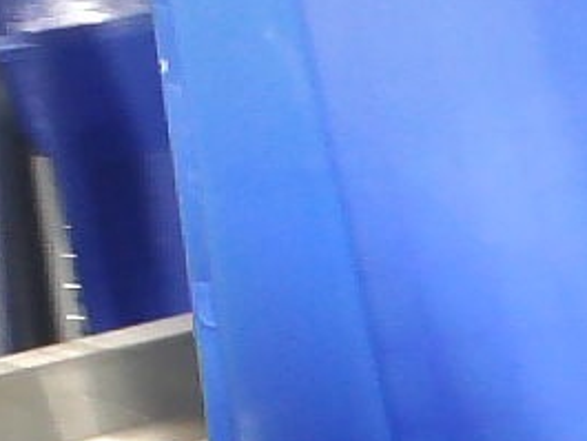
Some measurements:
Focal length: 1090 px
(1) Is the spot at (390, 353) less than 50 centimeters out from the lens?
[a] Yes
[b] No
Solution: [a]
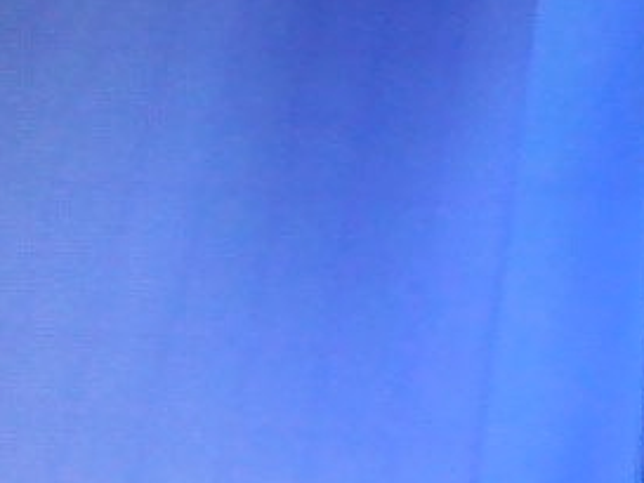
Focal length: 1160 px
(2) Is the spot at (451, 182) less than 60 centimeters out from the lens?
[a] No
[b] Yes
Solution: [b]
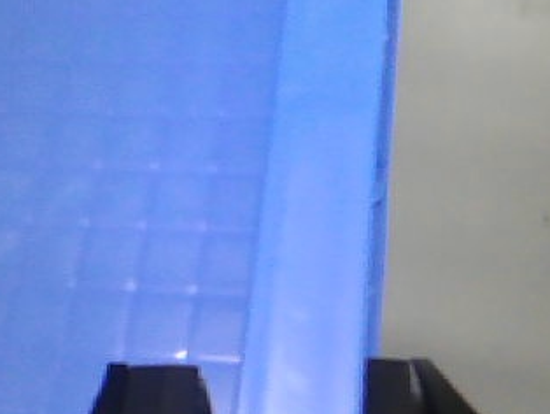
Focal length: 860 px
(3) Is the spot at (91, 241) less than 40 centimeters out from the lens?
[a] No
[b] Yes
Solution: [b]
